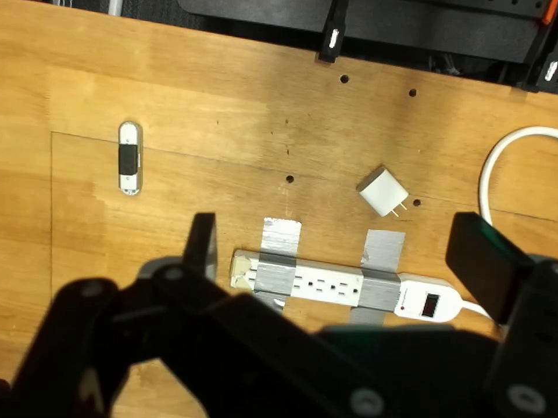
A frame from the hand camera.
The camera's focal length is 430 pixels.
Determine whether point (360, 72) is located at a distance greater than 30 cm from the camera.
yes
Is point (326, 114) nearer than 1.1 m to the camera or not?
yes
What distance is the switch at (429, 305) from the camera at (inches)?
21.3 in
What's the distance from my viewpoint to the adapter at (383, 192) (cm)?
51.0 cm
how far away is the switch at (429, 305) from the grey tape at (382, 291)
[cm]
6.2 cm
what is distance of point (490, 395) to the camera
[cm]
7.0 cm
